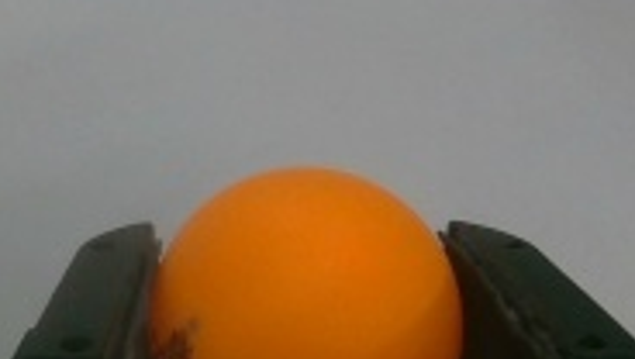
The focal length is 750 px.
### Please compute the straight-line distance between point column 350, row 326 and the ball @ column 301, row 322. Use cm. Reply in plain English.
It's about 0.5 centimetres.

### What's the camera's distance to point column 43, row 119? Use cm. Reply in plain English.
The depth is 22.3 centimetres.

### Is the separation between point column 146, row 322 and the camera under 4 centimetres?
no

